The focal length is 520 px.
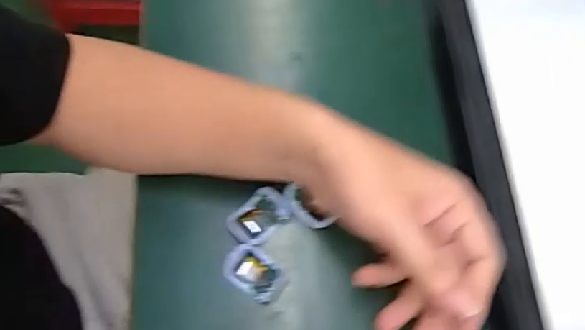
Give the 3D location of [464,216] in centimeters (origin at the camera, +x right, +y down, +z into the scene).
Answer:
(10.4, 3.1, 31.3)

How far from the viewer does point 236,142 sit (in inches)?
13.93

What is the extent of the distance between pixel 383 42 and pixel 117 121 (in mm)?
277

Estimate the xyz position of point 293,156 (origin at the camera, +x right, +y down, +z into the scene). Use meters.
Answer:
(0.000, -0.006, 0.338)

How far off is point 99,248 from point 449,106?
39.7 centimetres

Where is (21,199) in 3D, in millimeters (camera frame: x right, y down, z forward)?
(-301, 38, 573)

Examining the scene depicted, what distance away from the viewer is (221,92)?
35.8 centimetres

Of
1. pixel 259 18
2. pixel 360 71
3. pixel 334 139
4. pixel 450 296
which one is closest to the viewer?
pixel 450 296

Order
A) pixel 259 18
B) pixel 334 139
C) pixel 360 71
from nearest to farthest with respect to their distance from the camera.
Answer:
pixel 334 139 → pixel 259 18 → pixel 360 71

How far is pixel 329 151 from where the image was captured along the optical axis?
0.322 m

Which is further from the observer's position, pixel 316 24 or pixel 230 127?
pixel 316 24

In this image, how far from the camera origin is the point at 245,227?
15.48 inches

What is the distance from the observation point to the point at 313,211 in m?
0.405

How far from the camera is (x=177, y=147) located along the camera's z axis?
37.1 centimetres

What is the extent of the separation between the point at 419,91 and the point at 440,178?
0.233 meters

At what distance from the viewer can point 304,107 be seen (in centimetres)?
33.9

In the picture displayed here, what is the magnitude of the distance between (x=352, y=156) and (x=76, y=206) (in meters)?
0.380

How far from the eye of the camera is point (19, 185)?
1.910ft

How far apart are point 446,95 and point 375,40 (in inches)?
3.59

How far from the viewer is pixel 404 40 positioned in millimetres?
512

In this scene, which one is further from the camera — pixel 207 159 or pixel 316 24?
pixel 316 24

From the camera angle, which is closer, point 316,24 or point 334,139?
point 334,139

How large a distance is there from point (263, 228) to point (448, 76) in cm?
25.3
